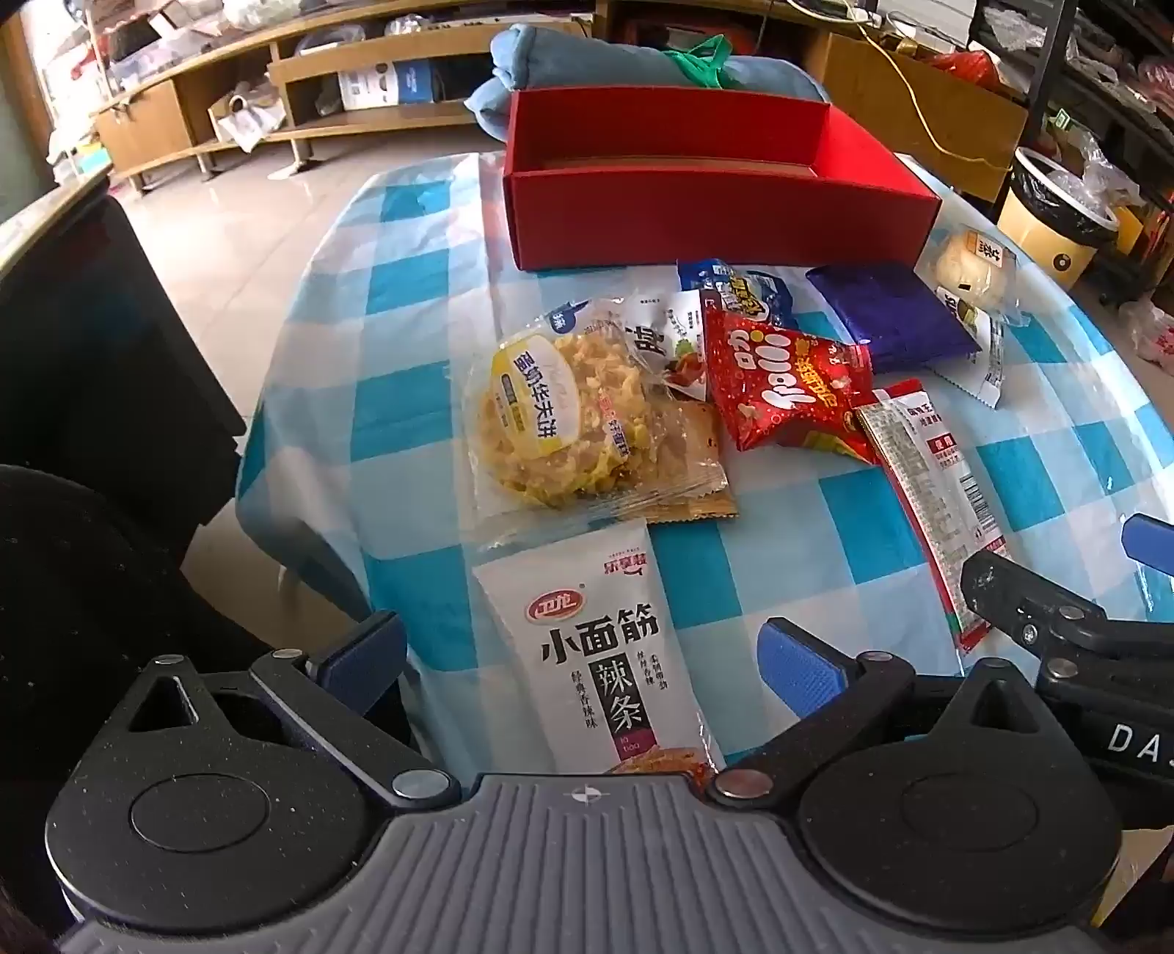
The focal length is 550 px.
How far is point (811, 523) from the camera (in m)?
0.238
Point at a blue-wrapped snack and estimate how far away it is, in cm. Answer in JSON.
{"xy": [756, 296], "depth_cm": 28.6}
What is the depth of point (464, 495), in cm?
24.7
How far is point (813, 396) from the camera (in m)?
0.239
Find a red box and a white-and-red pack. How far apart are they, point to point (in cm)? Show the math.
Red box: at (613, 173), depth: about 26.4 cm
White-and-red pack: at (580, 607), depth: about 20.5 cm
Offset in the image plane: about 22.0 cm
Depth offset = 26.4 - 20.5 = 5.9 cm
Straight-line distance = sqrt(offset in the image plane^2 + depth offset^2) = sqrt(22.0^2 + 5.9^2) = 22.8 cm
